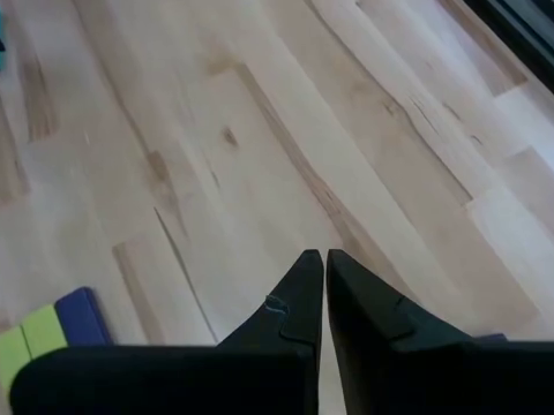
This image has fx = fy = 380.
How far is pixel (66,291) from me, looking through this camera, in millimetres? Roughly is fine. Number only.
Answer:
298
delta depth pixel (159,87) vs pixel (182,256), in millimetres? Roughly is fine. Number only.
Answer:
57
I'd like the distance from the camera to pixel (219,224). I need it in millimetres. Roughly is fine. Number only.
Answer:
308
